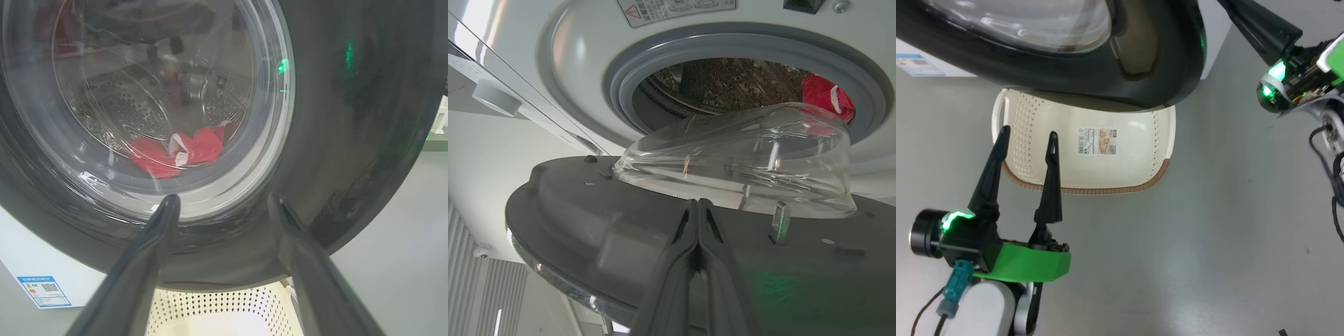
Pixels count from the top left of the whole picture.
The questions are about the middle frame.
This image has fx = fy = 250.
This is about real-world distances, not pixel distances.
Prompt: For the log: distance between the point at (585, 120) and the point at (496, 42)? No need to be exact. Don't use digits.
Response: Fifteen centimetres

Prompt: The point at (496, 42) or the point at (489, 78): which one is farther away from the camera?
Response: The point at (489, 78)

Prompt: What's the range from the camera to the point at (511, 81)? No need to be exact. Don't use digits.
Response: Twenty-seven centimetres

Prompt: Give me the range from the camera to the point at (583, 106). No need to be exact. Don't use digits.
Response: Thirty-two centimetres

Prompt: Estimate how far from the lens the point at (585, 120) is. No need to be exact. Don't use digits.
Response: Thirty-five centimetres

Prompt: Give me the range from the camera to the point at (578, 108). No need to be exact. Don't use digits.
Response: Thirty-three centimetres

